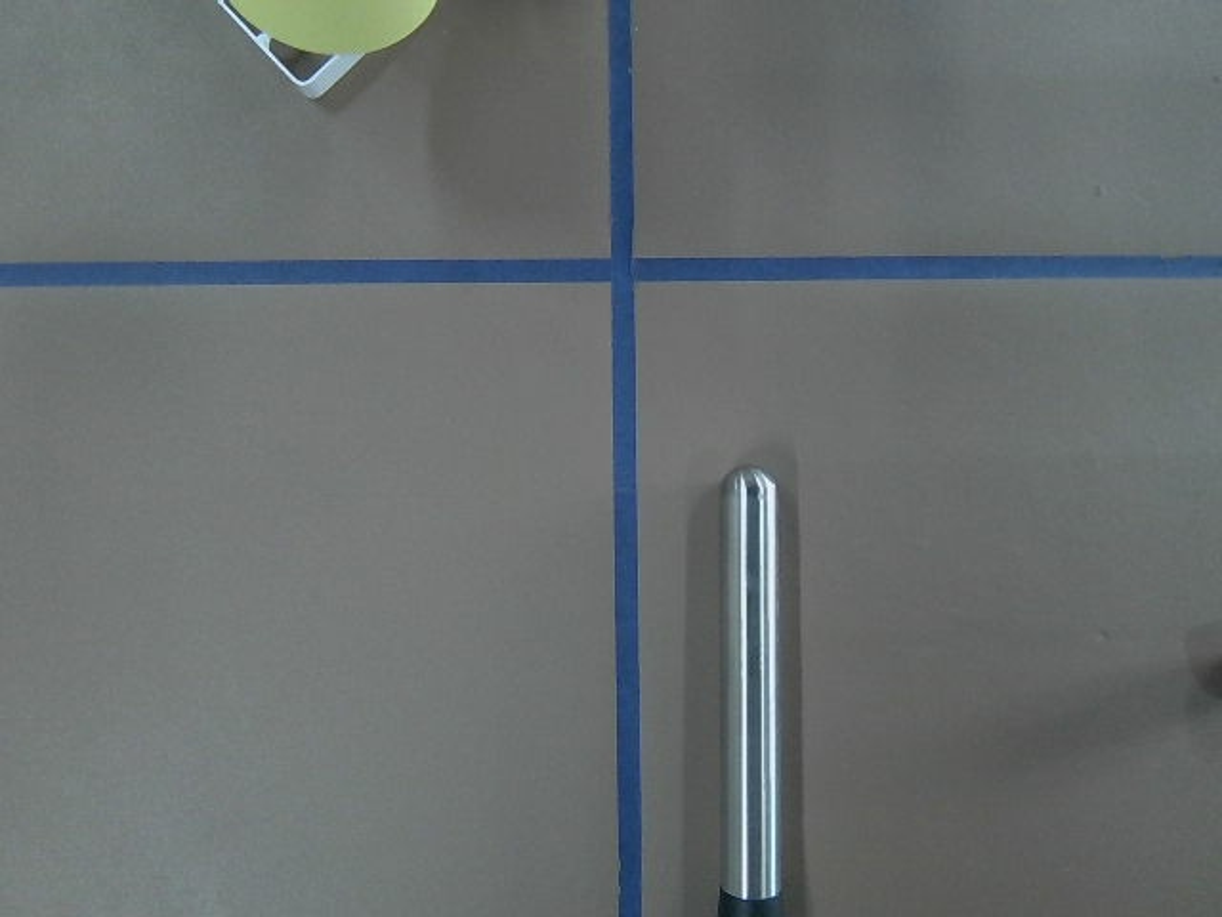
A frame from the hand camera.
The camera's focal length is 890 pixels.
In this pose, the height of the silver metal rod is 2.1 centimetres.
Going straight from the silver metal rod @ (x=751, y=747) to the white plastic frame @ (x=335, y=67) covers 32.5 centimetres.
